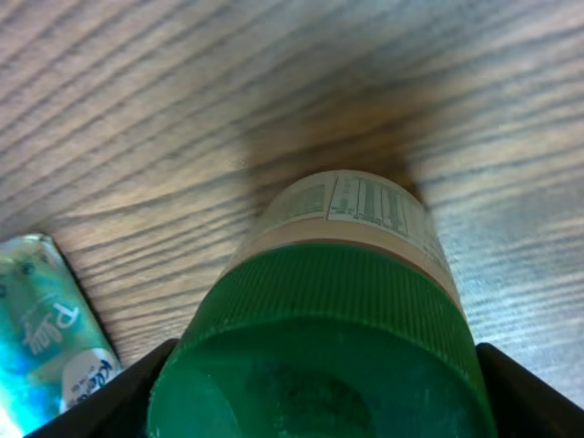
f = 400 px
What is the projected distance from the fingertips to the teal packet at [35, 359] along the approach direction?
31 mm
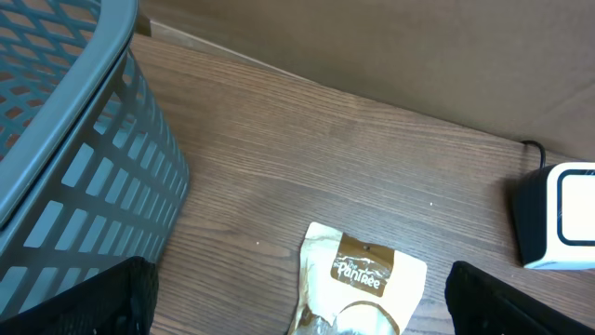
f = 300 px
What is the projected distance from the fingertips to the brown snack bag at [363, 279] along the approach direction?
192 mm
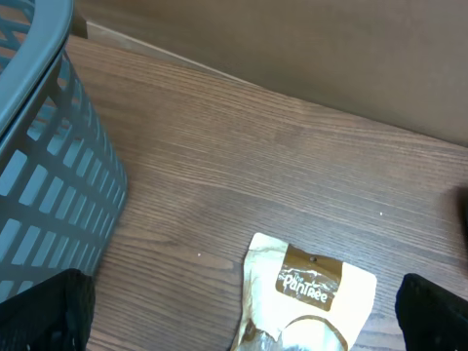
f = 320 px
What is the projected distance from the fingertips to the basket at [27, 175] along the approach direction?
97 mm
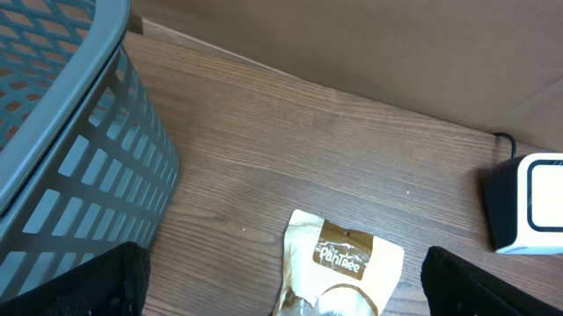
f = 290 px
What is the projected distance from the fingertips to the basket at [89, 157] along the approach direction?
96 mm
